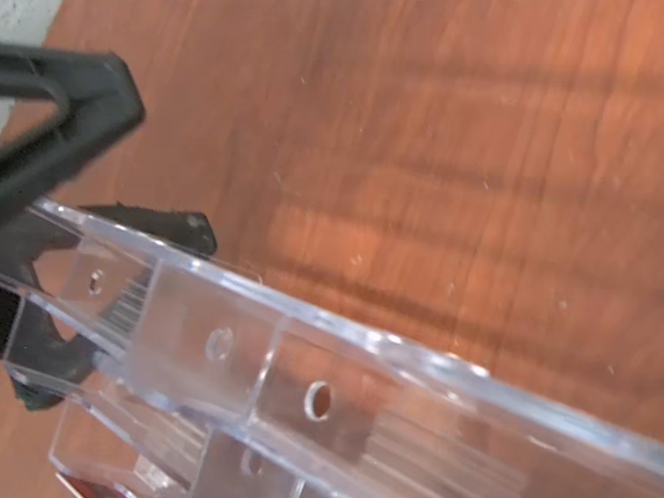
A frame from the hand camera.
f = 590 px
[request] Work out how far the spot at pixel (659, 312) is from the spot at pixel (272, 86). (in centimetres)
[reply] 20.3
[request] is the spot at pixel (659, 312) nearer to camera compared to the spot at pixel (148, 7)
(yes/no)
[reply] yes
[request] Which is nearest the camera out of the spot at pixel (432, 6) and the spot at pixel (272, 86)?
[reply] spot at pixel (432, 6)
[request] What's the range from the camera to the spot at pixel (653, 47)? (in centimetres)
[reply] 16.2
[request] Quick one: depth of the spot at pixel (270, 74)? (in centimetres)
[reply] 29.3
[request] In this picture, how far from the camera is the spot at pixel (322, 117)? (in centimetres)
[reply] 25.9
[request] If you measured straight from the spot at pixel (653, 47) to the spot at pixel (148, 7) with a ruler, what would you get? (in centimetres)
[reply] 31.8
